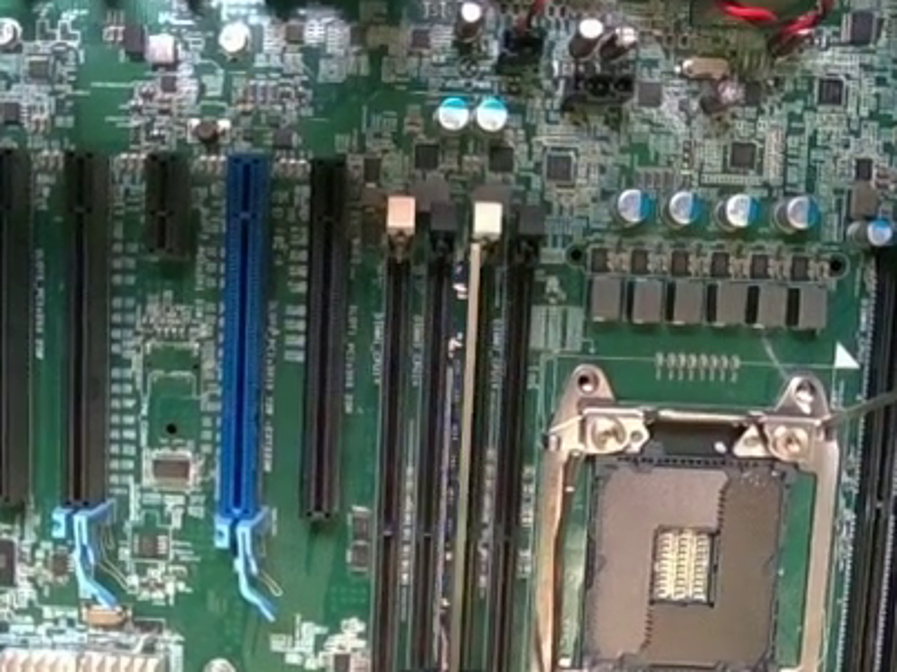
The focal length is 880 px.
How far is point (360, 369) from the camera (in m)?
0.227
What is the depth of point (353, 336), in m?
0.227
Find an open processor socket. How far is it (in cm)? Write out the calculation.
Location: (690, 570)
Endpoints: (536, 556), (828, 576)
Size in pixels = √((828 - 536)² + (576 - 556)²) = 293 px
Physical size ≈ 7.7 cm
Distance = focal length · physical size / size in pixels = 880 · 7.7 / 293 = 23.1 cm
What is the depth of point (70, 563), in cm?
23.3
